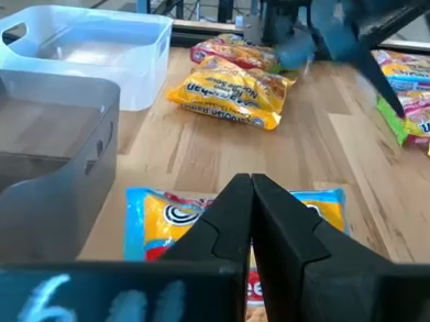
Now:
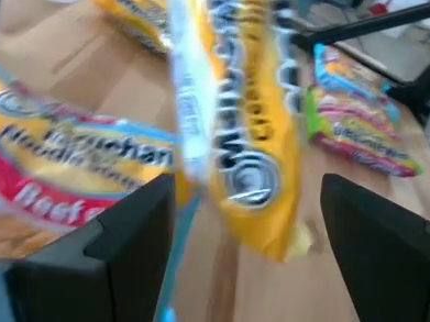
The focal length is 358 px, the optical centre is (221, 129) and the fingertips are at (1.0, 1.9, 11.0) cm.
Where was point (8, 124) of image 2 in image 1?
[185, 231]
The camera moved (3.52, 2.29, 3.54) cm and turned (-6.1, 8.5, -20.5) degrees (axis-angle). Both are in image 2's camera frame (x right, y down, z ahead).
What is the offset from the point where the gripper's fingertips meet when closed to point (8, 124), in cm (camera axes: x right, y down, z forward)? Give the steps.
Same point in image 1: (185, 231)
Lens distortion: small
With the camera's turn undone = (185, 231) rotated by (6.1, -8.5, 20.5) degrees = (105, 166)
Disparity in x = 105 - 8 = 97 px
Pixels from centre = 105 - 221 = -116 px
Depth = (focal length * move right - pixels from centre * move ahead) / disparity = (358 * 3.52 - (-116) * 3.54) / 97 = (1260.16 - (-410.64)) / 97 = 1670.8 / 97 = 17.2 cm
Right of the camera ≈ -10.4 cm
Down from the camera ≈ -0.2 cm
Offset = (right, down, depth) - fingertips = (-10.4, -0.2, 17.2) - (1.0, 1.9, 11.0) = (-11.4, -2.1, 6.2) cm
Between the fingers? no
